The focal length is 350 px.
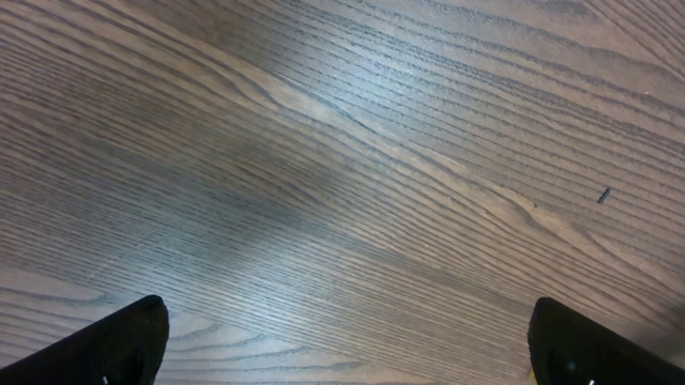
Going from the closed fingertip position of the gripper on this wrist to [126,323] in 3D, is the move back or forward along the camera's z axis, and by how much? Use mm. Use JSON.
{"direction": "back", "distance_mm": 18}

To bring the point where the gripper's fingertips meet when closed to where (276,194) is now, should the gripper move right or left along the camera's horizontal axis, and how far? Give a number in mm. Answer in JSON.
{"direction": "left", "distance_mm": 40}

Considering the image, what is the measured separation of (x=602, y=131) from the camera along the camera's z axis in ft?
0.795

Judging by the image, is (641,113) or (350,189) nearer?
(350,189)

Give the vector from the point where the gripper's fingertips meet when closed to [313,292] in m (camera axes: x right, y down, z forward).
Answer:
(-0.020, 0.034, 0.143)

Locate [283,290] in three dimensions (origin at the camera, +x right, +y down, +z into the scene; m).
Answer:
(-0.041, 0.065, 0.233)

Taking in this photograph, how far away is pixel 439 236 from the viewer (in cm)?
24.3

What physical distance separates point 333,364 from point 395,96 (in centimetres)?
19.7

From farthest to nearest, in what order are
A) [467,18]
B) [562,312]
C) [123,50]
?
1. [467,18]
2. [123,50]
3. [562,312]

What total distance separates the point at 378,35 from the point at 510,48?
84mm

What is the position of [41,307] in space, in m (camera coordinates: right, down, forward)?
(-0.183, 0.069, 0.207)

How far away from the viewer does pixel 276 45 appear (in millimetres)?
188

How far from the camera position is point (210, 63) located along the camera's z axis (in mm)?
185

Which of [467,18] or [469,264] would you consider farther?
[469,264]

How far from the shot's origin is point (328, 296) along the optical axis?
9.48 inches

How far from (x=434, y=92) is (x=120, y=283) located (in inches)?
8.87

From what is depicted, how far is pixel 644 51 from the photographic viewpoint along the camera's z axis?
230mm

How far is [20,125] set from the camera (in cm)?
17.7

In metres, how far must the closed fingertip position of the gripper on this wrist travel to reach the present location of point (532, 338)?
0.052

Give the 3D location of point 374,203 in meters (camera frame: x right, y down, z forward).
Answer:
(0.019, 0.007, 0.226)

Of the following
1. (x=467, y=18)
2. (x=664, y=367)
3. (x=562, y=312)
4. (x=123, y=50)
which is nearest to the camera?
(x=664, y=367)

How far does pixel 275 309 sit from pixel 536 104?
8.73 inches

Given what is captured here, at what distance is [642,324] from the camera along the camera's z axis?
1.015ft

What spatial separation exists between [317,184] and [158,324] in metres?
0.135

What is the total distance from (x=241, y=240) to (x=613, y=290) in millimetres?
305

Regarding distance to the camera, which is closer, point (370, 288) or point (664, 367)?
point (664, 367)

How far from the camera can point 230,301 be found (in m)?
0.229
